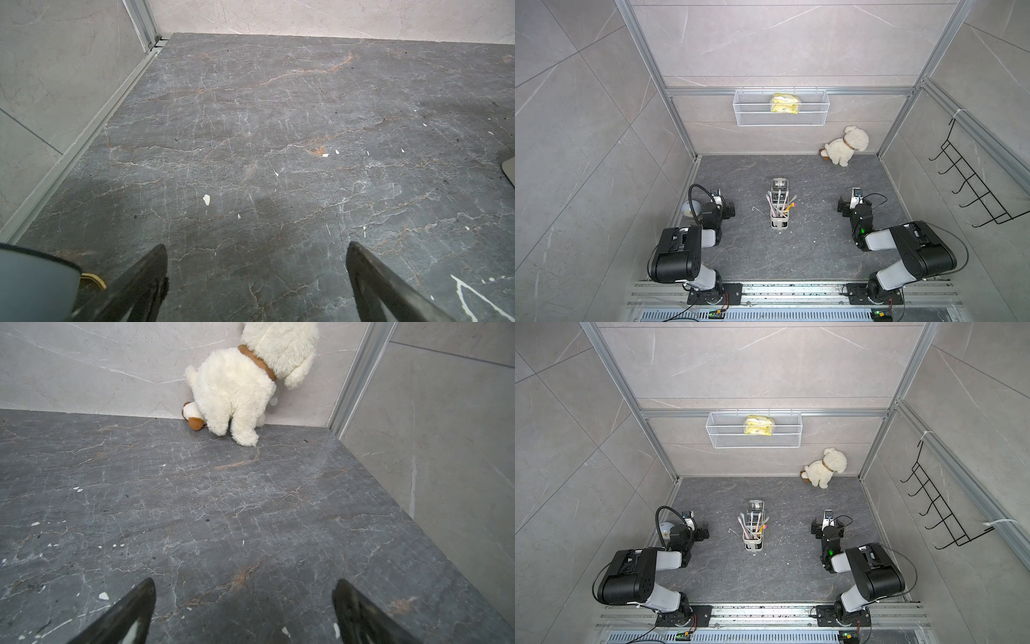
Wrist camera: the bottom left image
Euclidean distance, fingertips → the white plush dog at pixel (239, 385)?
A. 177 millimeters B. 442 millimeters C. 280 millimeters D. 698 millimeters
C.
